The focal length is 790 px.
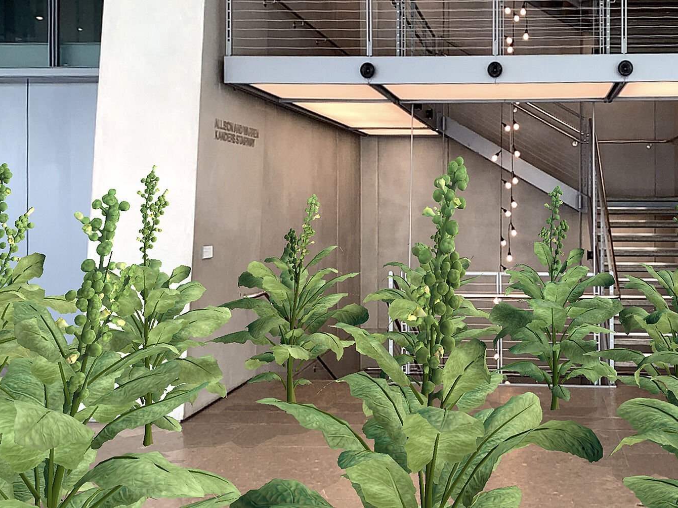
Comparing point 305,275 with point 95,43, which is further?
point 95,43

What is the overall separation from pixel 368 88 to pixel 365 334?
4.93m

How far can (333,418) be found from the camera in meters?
2.30

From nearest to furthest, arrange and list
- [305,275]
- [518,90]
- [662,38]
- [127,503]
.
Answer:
1. [127,503]
2. [305,275]
3. [518,90]
4. [662,38]

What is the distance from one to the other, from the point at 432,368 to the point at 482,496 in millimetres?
396

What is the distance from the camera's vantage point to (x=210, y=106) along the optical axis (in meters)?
6.37

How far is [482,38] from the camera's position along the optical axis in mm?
10781

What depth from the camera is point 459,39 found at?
11.6m

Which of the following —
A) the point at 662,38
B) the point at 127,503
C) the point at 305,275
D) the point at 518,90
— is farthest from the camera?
the point at 662,38

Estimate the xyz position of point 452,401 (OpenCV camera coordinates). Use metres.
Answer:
(0.34, 0.44, 2.35)

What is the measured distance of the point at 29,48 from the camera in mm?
7529

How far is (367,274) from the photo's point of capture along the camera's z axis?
39.0ft

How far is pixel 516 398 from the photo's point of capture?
7.70 feet

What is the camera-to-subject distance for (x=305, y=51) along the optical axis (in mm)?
9304

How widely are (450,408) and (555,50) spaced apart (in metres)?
10.8

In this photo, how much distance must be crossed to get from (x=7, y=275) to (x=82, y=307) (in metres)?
1.82

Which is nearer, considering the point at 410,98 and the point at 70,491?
the point at 70,491

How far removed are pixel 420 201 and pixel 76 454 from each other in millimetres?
10092

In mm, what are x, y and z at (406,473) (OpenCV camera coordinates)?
(187, 614, 2190)

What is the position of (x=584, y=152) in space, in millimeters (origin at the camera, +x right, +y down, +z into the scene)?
(3529, -1454, 11172)

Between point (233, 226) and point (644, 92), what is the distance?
4048 millimetres

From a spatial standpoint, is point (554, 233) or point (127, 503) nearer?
point (127, 503)

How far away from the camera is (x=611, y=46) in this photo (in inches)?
430
